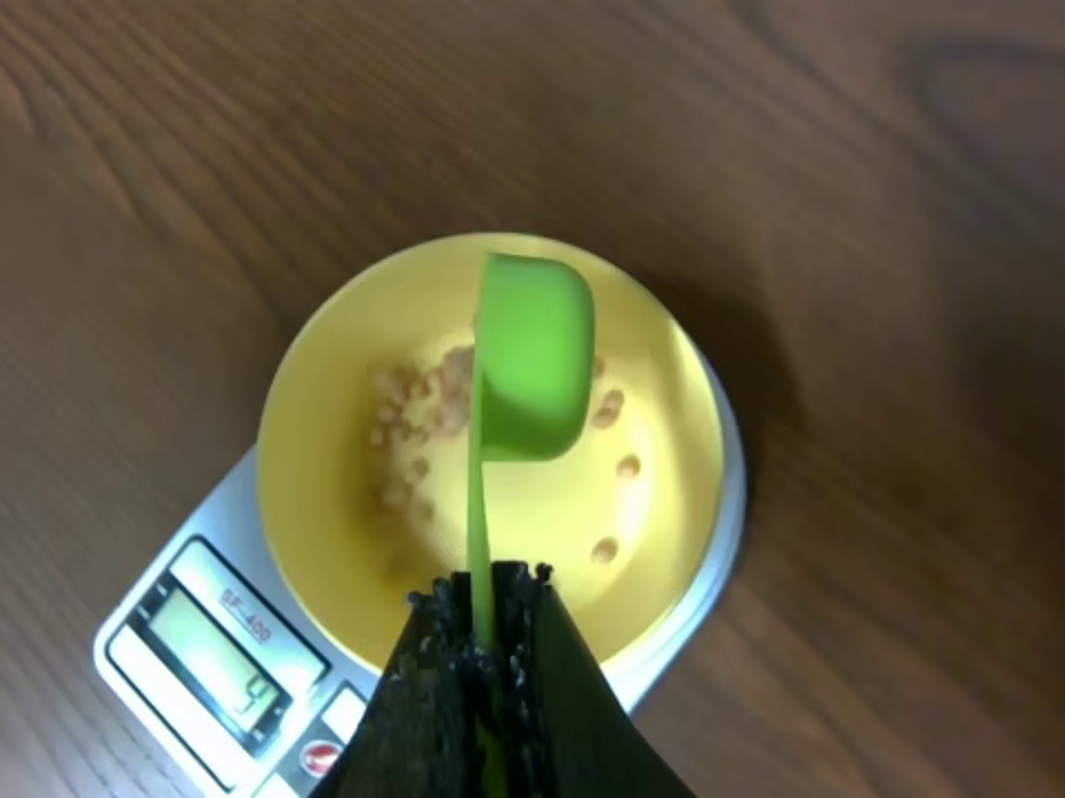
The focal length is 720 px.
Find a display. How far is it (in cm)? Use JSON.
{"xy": [194, 639], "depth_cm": 24.6}
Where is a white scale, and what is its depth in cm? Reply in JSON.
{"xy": [242, 688], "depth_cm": 24.0}
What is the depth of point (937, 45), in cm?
28.8
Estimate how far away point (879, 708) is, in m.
0.232
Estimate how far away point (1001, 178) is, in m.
0.271
